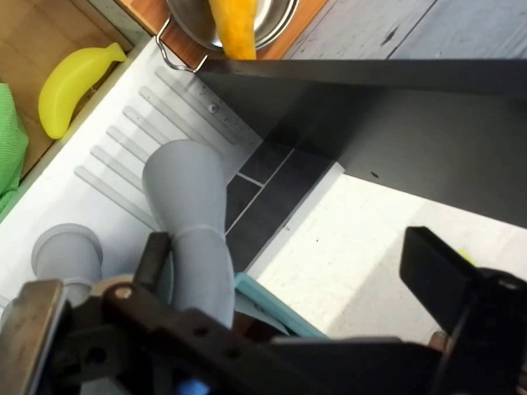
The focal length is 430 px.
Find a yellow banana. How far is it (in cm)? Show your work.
Location: (82, 67)
Edge pixels: (41, 123), (102, 48)
Apparent span = √((102 - 41)² + (123 - 48)²) = 97 px
True span ≈ 8.3 cm
Depth = focal length · true span / apparent span = 430 · 8.3 / 97 = 36.8 cm
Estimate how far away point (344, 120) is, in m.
0.196
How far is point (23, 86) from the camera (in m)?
0.369
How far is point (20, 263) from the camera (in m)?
0.316
